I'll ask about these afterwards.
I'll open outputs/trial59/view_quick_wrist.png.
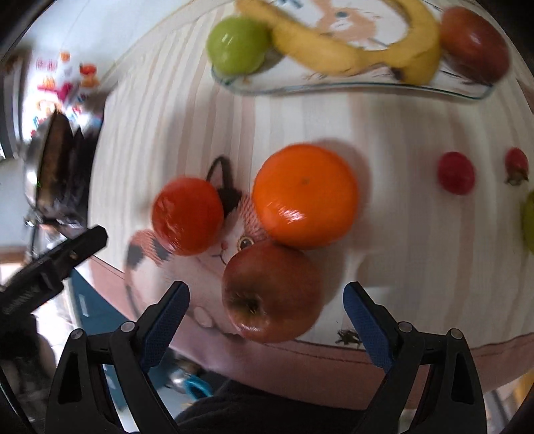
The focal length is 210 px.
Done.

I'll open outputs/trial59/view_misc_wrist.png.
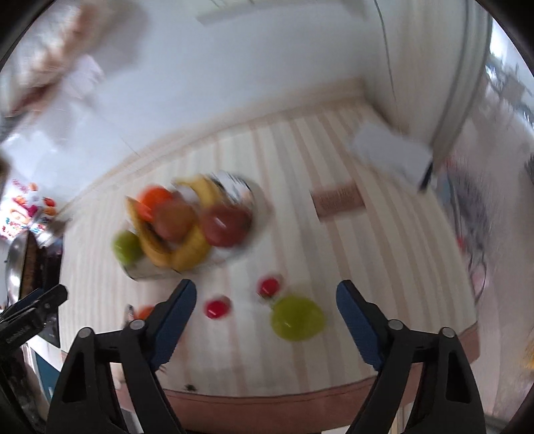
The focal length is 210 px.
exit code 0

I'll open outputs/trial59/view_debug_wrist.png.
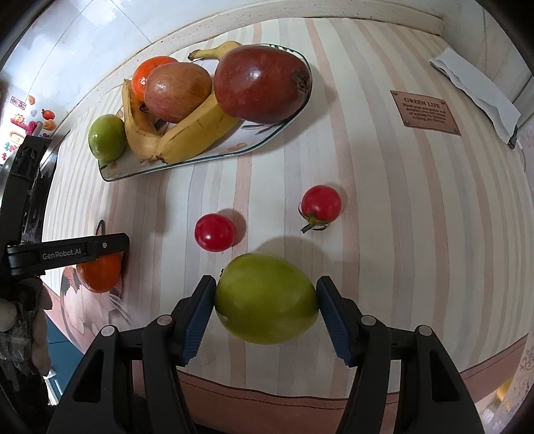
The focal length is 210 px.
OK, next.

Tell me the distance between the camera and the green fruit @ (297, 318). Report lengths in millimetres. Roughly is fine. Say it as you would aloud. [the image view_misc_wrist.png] two hundred five millimetres
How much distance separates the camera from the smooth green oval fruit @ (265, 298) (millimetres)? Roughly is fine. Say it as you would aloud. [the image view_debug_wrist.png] ninety-five millimetres
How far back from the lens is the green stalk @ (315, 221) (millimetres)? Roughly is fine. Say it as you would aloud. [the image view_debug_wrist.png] one hundred thirty millimetres
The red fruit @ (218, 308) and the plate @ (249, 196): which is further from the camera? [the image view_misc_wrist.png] the plate
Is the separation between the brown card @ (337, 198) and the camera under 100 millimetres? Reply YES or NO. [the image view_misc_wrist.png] NO
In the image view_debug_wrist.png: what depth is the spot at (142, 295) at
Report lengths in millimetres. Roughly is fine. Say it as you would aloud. one hundred seventy-three millimetres
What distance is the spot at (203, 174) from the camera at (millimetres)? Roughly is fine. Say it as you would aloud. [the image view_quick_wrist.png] one hundred ninety-two millimetres
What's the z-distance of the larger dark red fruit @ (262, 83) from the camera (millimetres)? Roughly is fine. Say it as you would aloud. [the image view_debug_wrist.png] ninety-eight millimetres
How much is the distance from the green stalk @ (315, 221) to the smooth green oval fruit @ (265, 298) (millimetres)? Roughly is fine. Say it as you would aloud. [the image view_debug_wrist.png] sixty-one millimetres
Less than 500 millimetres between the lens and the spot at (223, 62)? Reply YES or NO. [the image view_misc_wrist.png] YES
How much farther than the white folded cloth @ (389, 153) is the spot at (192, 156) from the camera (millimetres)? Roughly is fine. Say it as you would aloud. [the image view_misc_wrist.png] one hundred twenty-seven millimetres
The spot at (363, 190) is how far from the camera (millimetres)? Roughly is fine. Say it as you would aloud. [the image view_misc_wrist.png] two hundred ninety millimetres
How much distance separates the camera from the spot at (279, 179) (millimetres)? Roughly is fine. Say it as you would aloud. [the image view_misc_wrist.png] three hundred thirty-two millimetres
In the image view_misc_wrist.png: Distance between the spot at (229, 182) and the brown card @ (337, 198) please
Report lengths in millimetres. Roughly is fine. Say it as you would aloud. one hundred seventy-one millimetres
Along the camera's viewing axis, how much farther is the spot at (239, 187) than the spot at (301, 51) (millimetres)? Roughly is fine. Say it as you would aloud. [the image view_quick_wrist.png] sixty-one millimetres
